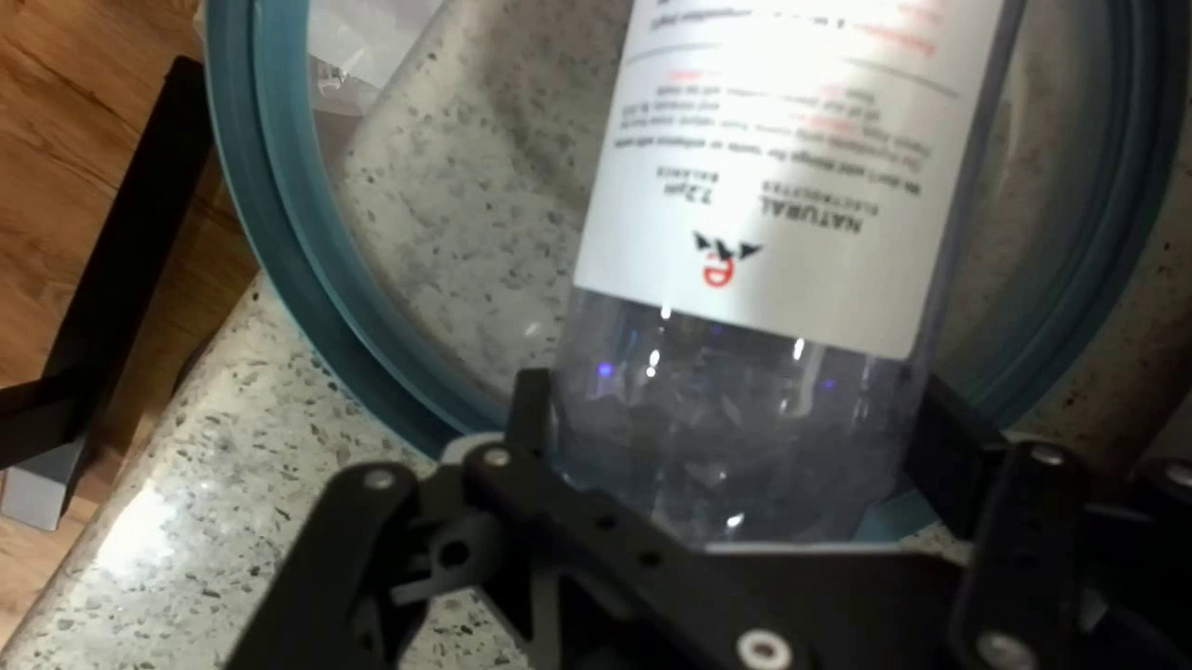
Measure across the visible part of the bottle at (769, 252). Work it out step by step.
Actual size ≈ 7.2 cm
Opposite edges: (588, 212), (942, 292)
Apparent size = √((942 - 588)² + (292 - 212)²) = 363 px
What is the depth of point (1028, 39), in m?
0.201
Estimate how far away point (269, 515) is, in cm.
20.3
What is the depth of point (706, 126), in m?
0.123
